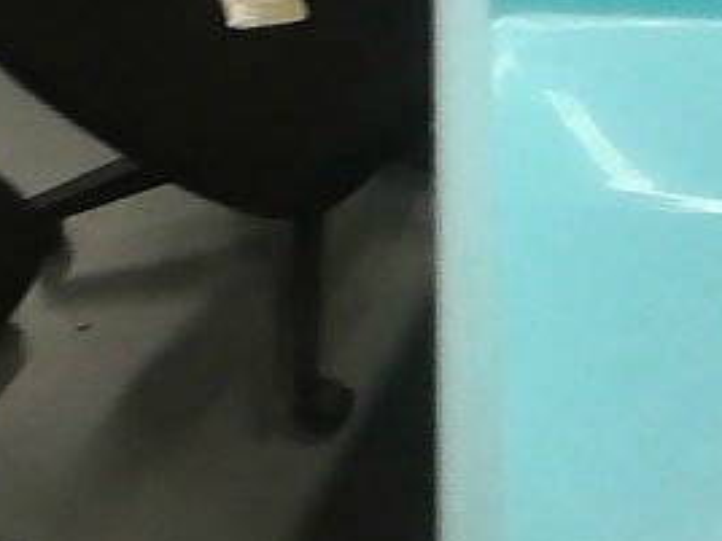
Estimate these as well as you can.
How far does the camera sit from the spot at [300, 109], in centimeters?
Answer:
111 cm.
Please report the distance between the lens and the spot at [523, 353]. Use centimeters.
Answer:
21 cm.
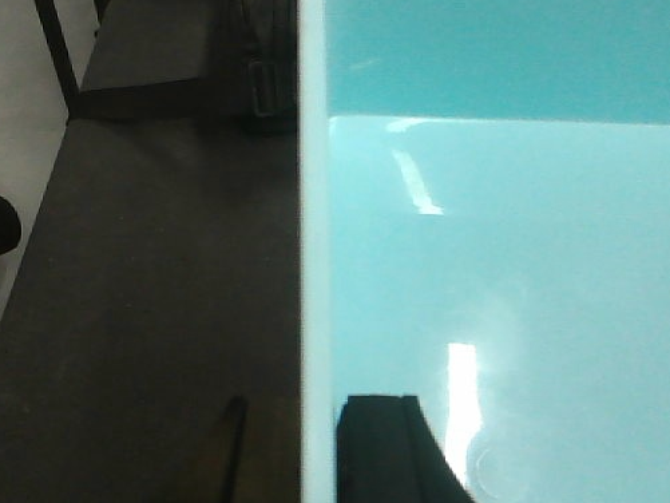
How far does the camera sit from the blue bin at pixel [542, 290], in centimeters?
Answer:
20 cm.
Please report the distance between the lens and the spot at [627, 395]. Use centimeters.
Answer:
19 cm.
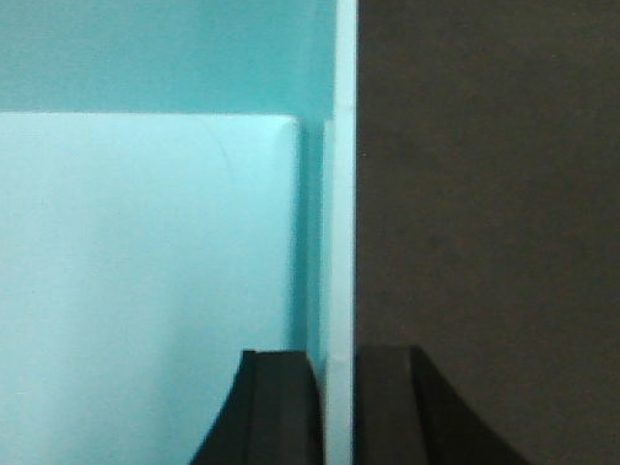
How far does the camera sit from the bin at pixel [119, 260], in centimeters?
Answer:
21 cm.
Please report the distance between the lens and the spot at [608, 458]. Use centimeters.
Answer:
41 cm.
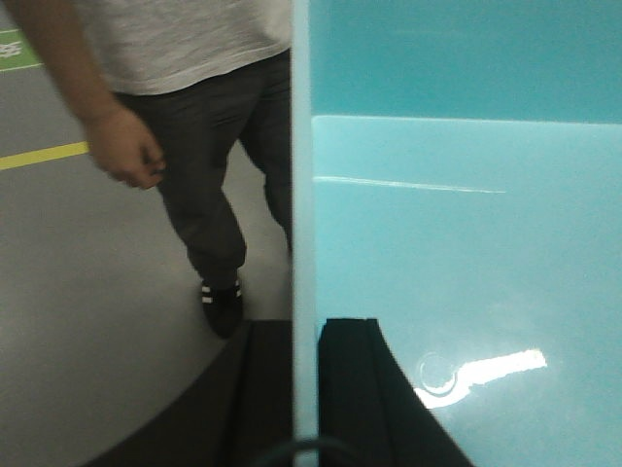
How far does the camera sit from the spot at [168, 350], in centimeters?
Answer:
126 cm.
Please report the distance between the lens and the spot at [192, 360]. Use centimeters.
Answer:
124 cm.
